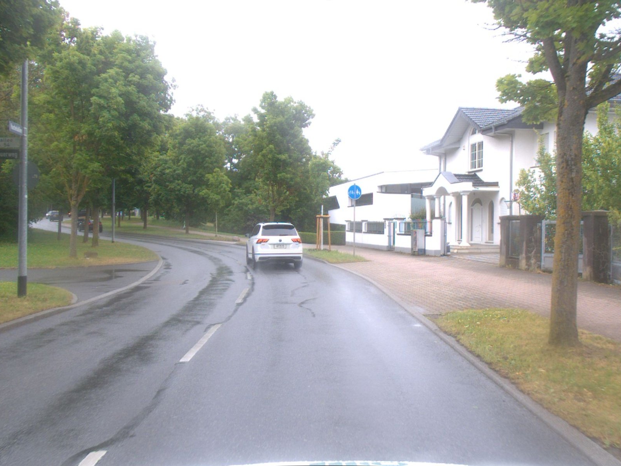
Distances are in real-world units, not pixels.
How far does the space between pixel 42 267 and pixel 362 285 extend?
13019 millimetres

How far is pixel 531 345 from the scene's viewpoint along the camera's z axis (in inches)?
283

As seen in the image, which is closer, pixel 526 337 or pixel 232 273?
pixel 526 337

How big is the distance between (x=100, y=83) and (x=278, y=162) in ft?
51.0

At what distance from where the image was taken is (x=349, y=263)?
2318 centimetres

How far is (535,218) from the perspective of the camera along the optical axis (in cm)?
1838

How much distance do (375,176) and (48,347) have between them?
51840 mm

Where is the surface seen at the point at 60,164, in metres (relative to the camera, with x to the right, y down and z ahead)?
(-11.01, -2.88, 27.87)

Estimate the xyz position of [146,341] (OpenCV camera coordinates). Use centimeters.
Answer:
(-218, 138, 842)

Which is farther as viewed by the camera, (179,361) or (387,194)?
(387,194)

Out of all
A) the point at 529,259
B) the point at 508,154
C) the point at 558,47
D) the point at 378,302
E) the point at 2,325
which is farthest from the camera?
the point at 508,154

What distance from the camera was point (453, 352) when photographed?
7.80m

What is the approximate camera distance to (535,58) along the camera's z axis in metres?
8.40

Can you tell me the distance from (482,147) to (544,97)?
27051mm

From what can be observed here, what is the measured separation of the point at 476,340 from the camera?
794cm

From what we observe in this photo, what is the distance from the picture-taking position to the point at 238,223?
77918 millimetres

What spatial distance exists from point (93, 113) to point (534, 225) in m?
18.3

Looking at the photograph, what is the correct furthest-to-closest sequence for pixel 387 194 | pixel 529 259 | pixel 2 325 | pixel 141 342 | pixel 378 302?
pixel 387 194 > pixel 529 259 > pixel 378 302 > pixel 2 325 > pixel 141 342

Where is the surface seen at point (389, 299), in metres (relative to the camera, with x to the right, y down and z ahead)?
(1.65, 1.33, 13.07)

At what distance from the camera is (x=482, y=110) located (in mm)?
34981

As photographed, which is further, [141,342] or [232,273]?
[232,273]

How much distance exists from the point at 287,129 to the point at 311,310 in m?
29.7

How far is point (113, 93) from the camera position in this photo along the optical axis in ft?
75.7
